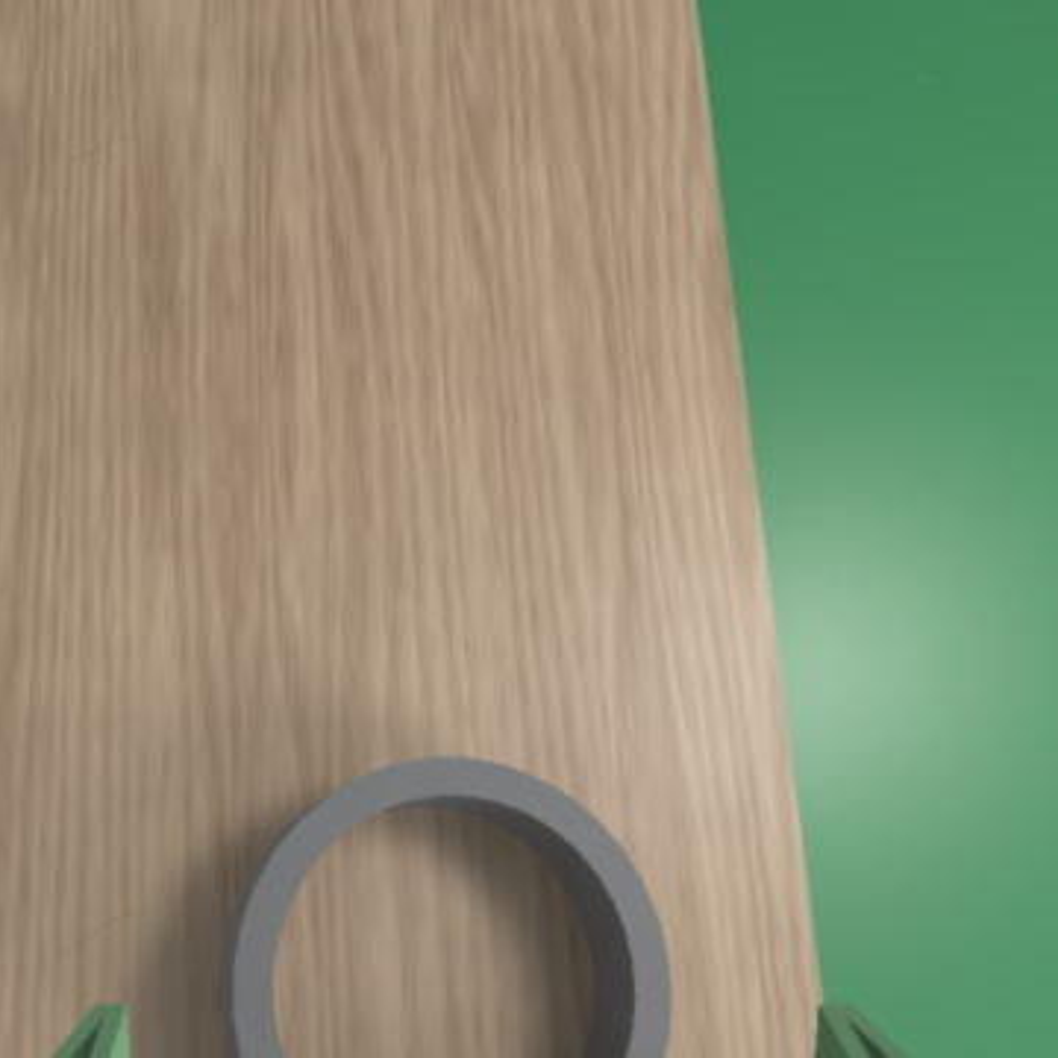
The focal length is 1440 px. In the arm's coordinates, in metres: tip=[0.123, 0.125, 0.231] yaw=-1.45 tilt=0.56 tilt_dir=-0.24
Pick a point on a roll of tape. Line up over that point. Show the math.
Roll of tape: pixel (512, 809)
Spot straight below the gripper: (257, 1002)
Error right in the image ≈ 0.051 m
Error up in the image ≈ 0.039 m
Image right, in the arm's axes = (cos(yaw), sin(yaw)) = (cos(-1.45), sin(-1.45)) = (0.121, -0.993)
Image up, in the arm's axes = (-sin(yaw), cos(yaw)) = (0.993, 0.121)
Move = error right × image right + error up × image up = 0.051 × (0.121, -0.993) + 0.039 × (0.993, 0.121) = (0.045, -0.046) m
Target = tip + move = (0.123, 0.125) + (0.045, -0.046) = (0.168, 0.079) m
Distance to move = √(0.045² + (-0.046)²) = 0.064 m
Lined up to begin with (within 0.02 m)? 0.064 ≥ 0.02, so no
